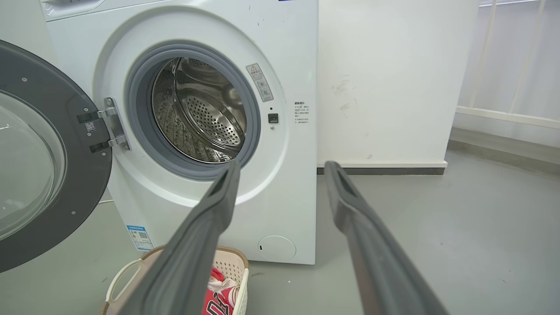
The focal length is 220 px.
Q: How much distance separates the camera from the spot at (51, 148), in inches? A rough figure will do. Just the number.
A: 17
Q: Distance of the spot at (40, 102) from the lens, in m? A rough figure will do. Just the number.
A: 0.42
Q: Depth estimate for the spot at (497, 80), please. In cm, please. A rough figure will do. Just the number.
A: 123
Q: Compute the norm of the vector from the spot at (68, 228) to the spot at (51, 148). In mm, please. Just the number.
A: 195
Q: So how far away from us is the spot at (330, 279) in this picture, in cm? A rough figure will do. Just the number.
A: 63
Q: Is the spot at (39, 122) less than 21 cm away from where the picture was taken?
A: no
